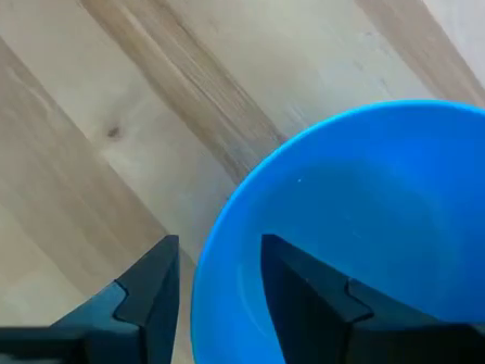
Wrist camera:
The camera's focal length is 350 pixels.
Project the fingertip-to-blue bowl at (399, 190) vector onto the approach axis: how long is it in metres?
Around 0.030 m to go.
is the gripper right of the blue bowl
No
